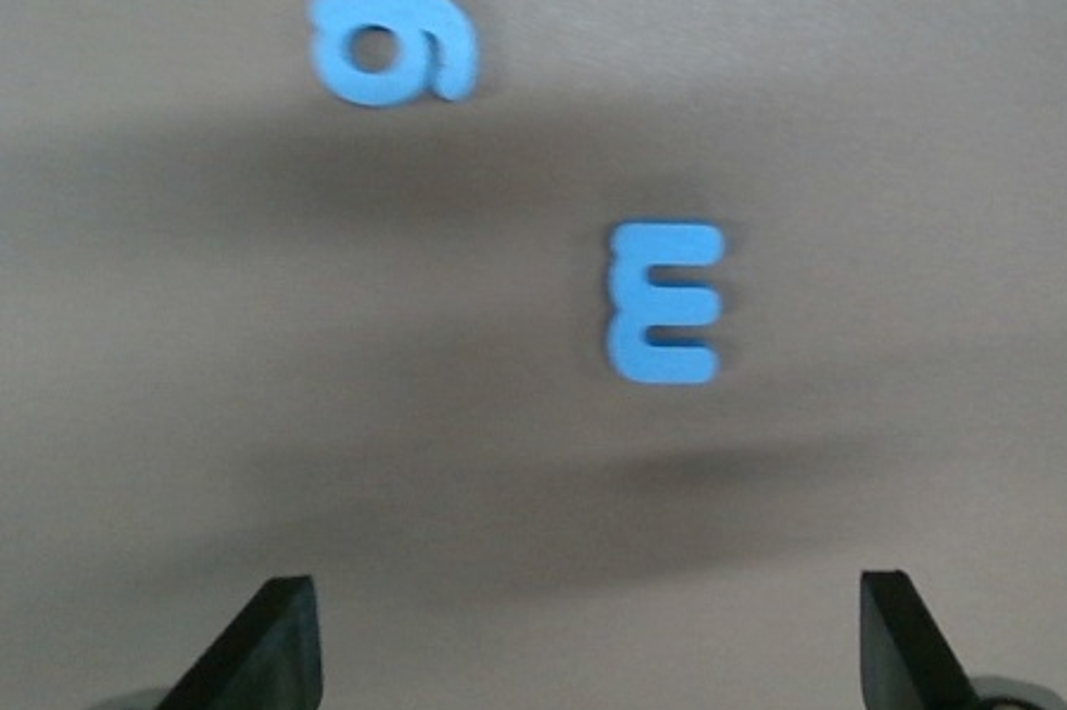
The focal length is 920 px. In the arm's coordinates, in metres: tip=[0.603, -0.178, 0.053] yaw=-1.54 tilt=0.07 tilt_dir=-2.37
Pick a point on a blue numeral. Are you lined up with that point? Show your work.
Blue numeral: pixel (649, 305)
Spot straight below the gripper: (593, 452)
Offset right in the image ≈ 0.014 m
Offset up in the image ≈ 0.039 m
Image right, in the arm's axes = (cos(yaw), sin(yaw)) = (cos(-1.54), sin(-1.54)) = (0.031, -1.000)
Image up, in the arm's axes = (-sin(yaw), cos(yaw)) = (1.000, 0.031)
Move = offset right * image right + offset up * image up = 0.014 * (0.031, -1.000) + 0.039 * (1.000, 0.031) = (0.039, -0.013) m
Target = tip + move = (0.603, -0.178) + (0.039, -0.013) = (0.642, -0.191) m
Distance to move = sqrt(0.039^2 + (-0.013)^2) = 0.041 m
Lined up (within 0.02 m)? 0.041 >= 0.02, so no
